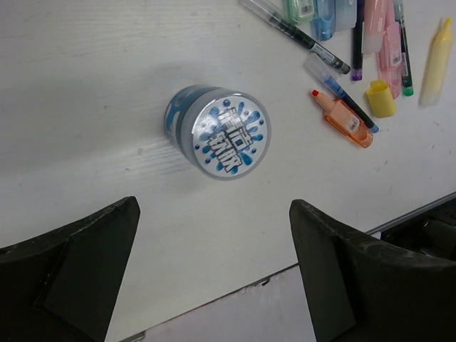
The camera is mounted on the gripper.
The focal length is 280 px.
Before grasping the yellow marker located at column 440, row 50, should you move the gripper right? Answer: yes
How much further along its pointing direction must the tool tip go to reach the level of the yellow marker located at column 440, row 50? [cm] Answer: About 25.3 centimeters along the axis.
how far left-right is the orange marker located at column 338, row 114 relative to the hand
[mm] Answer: About 130 millimeters right.
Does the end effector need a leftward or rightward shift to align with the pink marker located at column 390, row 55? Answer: That's right.
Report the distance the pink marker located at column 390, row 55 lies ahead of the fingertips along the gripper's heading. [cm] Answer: 21.6 centimeters from the fingertips.
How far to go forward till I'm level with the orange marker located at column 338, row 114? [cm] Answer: About 16.3 centimeters, forward only.
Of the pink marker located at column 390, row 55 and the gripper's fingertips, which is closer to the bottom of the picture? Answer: The gripper's fingertips are closer to the bottom edge than the pink marker located at column 390, row 55.
